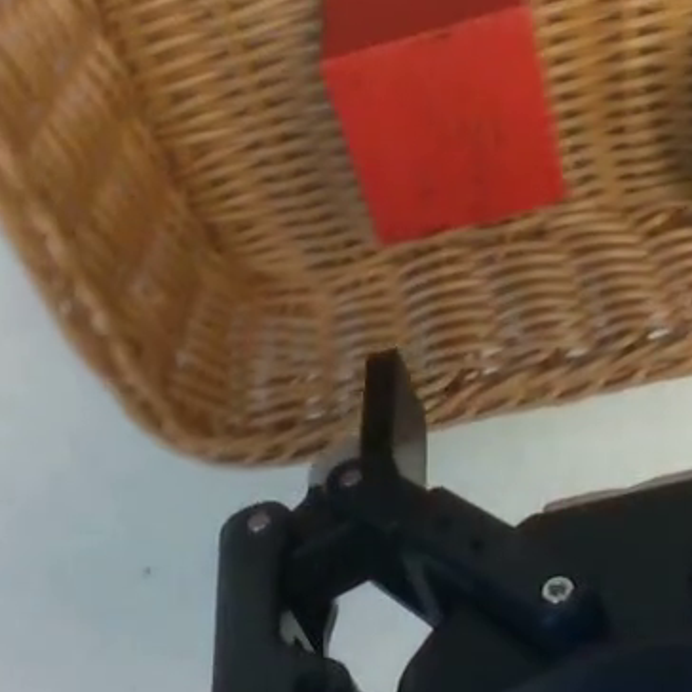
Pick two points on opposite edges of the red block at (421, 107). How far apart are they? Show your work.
Real size: about 4.9 cm
Edges: (340, 124), (545, 82)
Size in pixels = sqrt((545 - 340)^2 + (124 - 82)^2) = 209 px
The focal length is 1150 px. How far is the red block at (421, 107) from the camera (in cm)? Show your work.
Depth = focal length * real size / size in pixels = 1150 * 4.9 / 209 = 27.0 cm
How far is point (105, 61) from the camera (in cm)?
31.0
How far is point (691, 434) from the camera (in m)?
0.43
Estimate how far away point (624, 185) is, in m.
0.35
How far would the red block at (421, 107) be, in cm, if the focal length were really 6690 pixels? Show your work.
Depth = focal length * real size / size in pixels = 6690 * 4.9 / 209 = 156.8 cm
